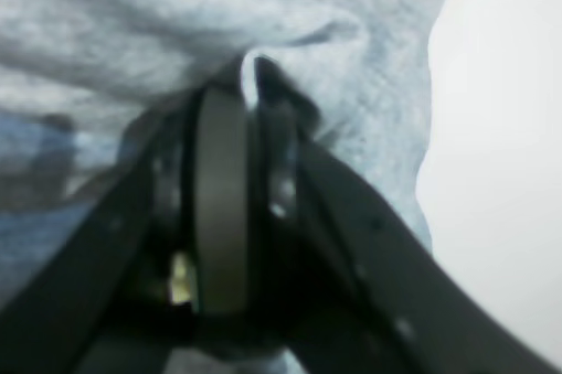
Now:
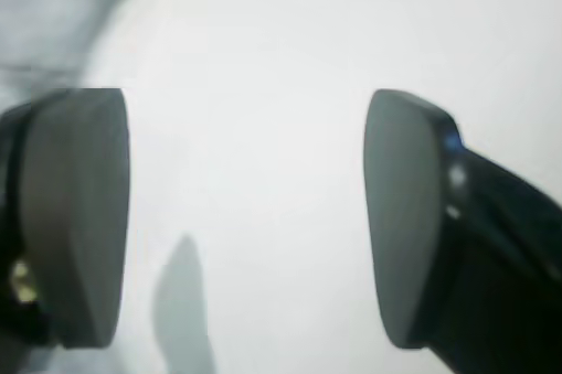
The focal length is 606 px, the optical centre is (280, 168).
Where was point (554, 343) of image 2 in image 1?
on the gripper
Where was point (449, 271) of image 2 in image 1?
on the gripper
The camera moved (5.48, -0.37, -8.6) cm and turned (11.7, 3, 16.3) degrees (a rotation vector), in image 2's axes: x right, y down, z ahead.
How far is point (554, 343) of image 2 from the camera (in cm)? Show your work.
Same point in image 1: it moves with the camera, so can't triangulate
Depth by eye ≈ 6.3 cm
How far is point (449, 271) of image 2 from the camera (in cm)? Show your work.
Same point in image 1: it moves with the camera, so can't triangulate
Depth by eye ≈ 8.1 cm
